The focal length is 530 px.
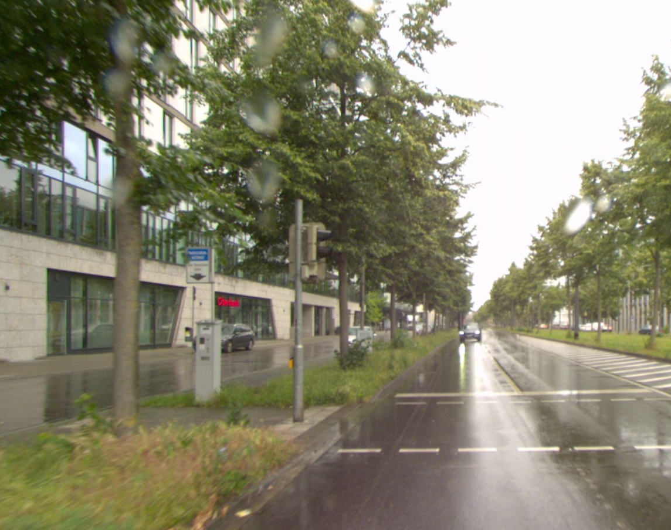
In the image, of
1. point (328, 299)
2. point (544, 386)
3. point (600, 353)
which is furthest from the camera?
point (328, 299)

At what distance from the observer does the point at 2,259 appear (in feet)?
73.1

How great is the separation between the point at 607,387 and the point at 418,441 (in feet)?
16.9

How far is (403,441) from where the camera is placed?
708cm

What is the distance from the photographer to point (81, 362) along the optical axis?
2332 cm

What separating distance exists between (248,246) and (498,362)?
8.80 m

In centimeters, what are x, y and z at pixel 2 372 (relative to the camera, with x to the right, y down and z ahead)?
(-993, 354, 1945)

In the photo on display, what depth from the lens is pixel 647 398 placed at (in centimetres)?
830

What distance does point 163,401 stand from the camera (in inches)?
466

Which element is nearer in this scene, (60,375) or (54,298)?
(60,375)

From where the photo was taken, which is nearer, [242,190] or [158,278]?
[242,190]

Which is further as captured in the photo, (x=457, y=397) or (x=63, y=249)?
(x=63, y=249)

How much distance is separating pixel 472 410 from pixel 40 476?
18.4 ft

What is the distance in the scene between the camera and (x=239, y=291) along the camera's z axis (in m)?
40.9

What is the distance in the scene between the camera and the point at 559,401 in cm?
865

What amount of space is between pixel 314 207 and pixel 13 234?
47.8 feet

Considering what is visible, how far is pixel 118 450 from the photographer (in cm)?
563

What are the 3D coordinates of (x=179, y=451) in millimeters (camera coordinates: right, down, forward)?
(-1526, 1969, 5937)

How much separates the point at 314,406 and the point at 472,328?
3901cm

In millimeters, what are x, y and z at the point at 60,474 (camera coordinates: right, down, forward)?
(-2366, 1922, 5371)

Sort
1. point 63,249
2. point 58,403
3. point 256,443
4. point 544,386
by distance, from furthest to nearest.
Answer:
point 63,249, point 58,403, point 544,386, point 256,443

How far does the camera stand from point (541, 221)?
41.7 metres

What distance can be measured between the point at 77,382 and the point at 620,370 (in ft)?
48.6
